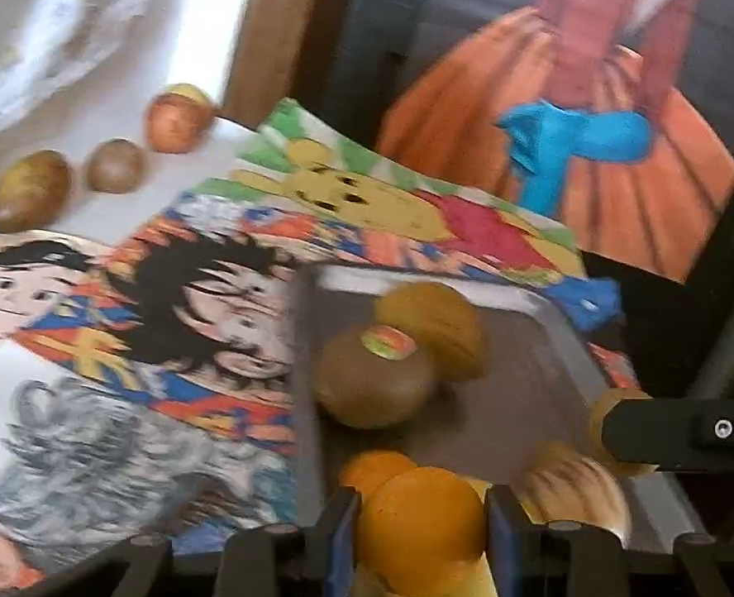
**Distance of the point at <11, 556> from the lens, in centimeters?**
17.5 centimeters.

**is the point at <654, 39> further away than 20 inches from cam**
Yes.

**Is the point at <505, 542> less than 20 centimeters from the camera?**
Yes.

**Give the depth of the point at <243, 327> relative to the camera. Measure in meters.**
0.351 meters.

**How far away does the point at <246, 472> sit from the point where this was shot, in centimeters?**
25.1 centimeters.

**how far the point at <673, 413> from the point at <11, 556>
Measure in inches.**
8.6 inches.

